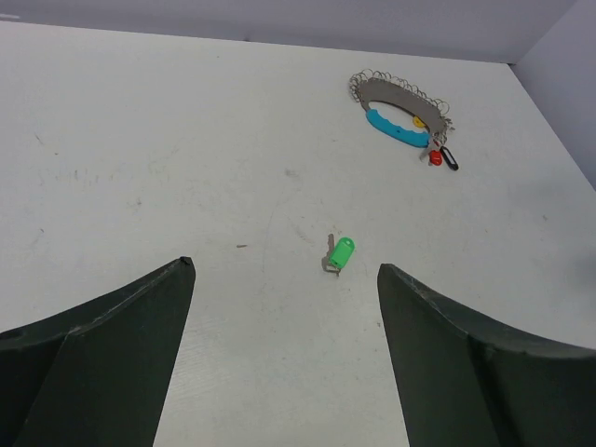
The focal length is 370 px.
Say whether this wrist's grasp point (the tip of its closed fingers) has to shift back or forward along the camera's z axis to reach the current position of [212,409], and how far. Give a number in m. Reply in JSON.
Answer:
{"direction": "forward", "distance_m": 0.190}

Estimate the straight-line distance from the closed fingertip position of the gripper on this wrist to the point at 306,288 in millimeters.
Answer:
281

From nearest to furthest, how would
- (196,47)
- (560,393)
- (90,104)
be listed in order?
(560,393) → (90,104) → (196,47)

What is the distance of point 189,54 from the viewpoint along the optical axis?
1.763 feet

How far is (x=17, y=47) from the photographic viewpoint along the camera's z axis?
0.45 m

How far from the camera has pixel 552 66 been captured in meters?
0.79

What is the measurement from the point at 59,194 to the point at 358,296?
35.3cm

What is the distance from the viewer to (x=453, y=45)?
0.75 metres

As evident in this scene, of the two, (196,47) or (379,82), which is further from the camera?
(379,82)

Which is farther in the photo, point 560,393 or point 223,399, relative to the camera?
point 223,399

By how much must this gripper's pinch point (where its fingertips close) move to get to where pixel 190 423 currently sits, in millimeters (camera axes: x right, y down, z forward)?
(-91, 160, 179)

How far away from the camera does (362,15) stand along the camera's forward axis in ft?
2.06

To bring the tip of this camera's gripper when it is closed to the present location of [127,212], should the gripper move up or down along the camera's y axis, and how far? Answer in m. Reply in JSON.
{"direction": "up", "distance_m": 0.033}

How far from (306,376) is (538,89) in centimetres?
83.9

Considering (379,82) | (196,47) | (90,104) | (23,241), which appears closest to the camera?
(23,241)

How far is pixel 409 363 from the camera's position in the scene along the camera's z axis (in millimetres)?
106

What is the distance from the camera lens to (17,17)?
18.80 inches

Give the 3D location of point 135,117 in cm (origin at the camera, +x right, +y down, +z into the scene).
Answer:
(-20.3, -13.9, 45.9)

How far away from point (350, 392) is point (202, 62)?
48.6 cm

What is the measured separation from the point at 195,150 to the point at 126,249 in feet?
0.51

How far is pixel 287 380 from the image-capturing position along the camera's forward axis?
0.37 metres

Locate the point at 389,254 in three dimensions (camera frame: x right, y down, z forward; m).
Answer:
(0.123, 0.036, 0.482)

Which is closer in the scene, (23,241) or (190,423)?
(190,423)

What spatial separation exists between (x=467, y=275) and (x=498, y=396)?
0.49 m

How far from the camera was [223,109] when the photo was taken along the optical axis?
51.0 centimetres

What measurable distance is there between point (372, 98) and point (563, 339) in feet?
1.51

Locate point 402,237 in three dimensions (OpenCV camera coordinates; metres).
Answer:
(0.146, 0.013, 0.503)
